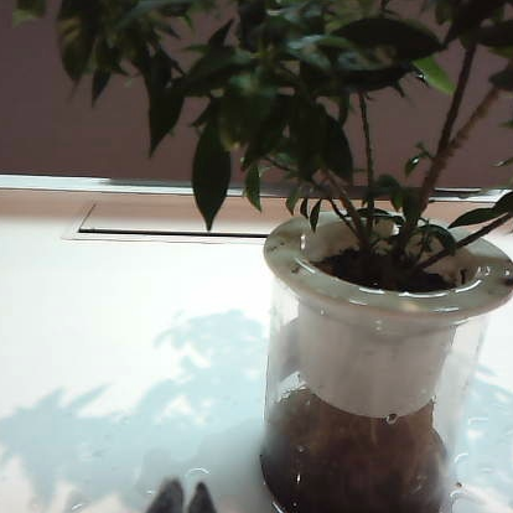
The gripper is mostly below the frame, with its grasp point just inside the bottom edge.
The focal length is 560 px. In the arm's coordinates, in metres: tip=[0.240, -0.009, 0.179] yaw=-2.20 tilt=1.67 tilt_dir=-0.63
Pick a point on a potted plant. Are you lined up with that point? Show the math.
Potted plant: at (379, 351)
Where the gripper would land if lowered straight down: below the image
Offset right in the image ≈ 0.067 m
Offset up in the image ≈ 0.132 m
Image right, in the arm's axes = (cos(yaw), sin(yaw)) = (cos(-2.20), sin(-2.20)) = (-0.589, -0.808)
Image up, in the arm's axes = (-sin(yaw), cos(yaw)) = (0.808, -0.589)
Move = offset right × image right + offset up × image up = 0.067 × (-0.589, -0.808) + 0.132 × (0.808, -0.589) = (0.067, -0.132) m
Target = tip + move = (0.240, -0.009) + (0.067, -0.132) = (0.307, -0.141) m
Length of the move = √(0.067² + (-0.132)²) = 0.148 m
Lined up (within 0.02 m)? 0.148 ≥ 0.02, so no
